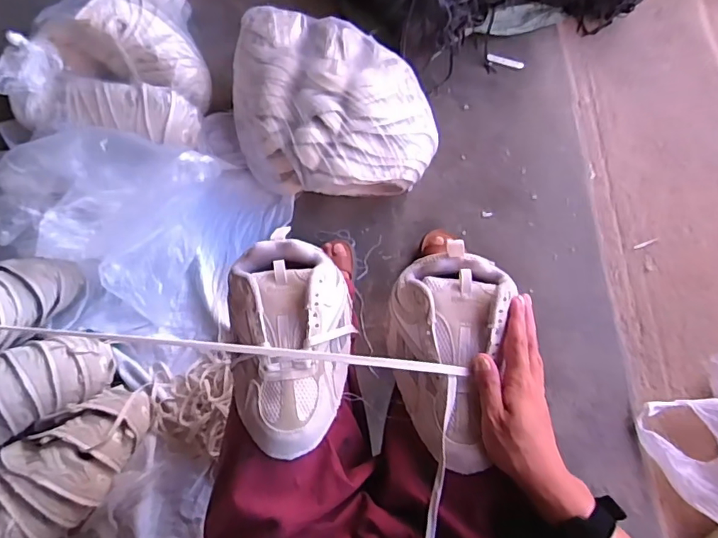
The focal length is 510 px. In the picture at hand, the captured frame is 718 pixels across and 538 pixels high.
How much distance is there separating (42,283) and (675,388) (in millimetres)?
1174

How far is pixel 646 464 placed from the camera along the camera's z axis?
0.843 meters

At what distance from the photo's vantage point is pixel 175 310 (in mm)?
1030

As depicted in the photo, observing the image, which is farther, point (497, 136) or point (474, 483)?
point (497, 136)

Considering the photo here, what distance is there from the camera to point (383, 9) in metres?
1.179

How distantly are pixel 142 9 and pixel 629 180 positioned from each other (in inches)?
43.66

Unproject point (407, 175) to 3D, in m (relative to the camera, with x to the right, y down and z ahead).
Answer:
(0.096, -0.188, 1.031)

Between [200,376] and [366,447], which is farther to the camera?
[200,376]

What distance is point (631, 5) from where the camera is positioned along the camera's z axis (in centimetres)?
121.8

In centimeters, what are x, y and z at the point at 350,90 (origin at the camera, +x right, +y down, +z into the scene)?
(-1.9, -35.9, 102.8)

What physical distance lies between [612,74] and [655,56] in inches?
4.19

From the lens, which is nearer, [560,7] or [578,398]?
[578,398]

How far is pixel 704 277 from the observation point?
978 mm

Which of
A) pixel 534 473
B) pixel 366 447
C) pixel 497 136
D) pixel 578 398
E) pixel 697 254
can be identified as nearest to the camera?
pixel 534 473

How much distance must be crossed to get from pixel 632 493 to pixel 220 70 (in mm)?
1259

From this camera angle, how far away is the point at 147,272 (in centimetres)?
97.0

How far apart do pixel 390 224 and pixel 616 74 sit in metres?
0.662

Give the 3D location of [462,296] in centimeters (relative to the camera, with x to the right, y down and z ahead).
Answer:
(10.0, 2.7, 49.4)

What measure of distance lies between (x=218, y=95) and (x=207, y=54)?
0.346 ft

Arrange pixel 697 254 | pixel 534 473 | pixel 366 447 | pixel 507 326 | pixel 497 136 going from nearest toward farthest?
pixel 534 473
pixel 507 326
pixel 366 447
pixel 697 254
pixel 497 136

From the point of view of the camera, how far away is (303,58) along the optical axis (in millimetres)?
1063

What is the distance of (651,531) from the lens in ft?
2.703

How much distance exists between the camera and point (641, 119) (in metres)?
1.155
